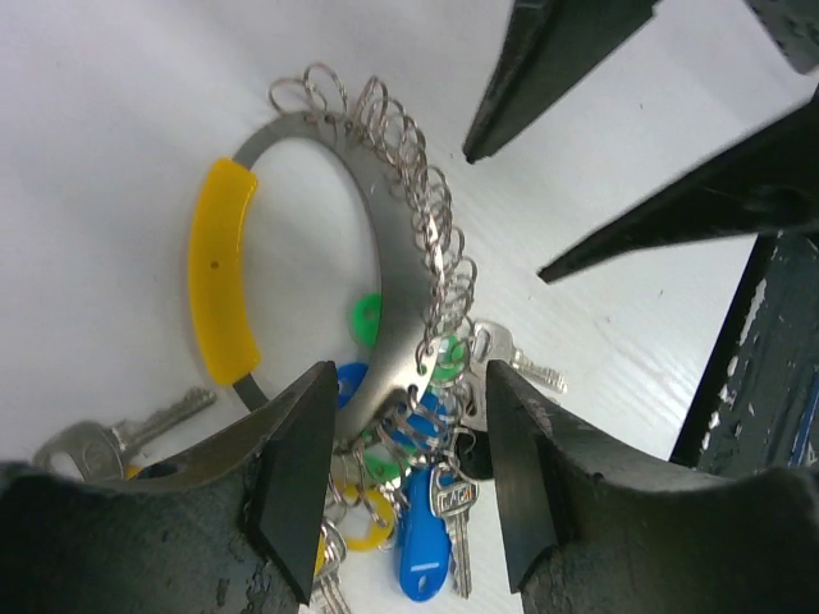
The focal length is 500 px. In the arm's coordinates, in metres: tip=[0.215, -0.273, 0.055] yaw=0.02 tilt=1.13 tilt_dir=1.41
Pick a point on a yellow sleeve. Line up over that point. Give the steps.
Yellow sleeve: at (220, 269)
Where the gripper would land: (371, 380)
Error right in the image ≈ -0.056 m
Error up in the image ≈ 0.037 m
Image right, in the arm's axes = (cos(yaw), sin(yaw)) = (cos(0.02), sin(0.02)) = (1.000, 0.020)
Image up, in the arm's axes = (-sin(yaw), cos(yaw)) = (-0.020, 1.000)
Move = error right × image right + error up × image up = -0.056 × (1.000, 0.020) + 0.037 × (-0.020, 1.000) = (-0.057, 0.036) m
New position = tip + move = (0.215, -0.273) + (-0.057, 0.036) = (0.158, -0.237) m
Length of the move = √((-0.057)² + 0.036²) = 0.067 m
Lined up to begin with (within 0.02 m)? 0.067 ≥ 0.02, so no
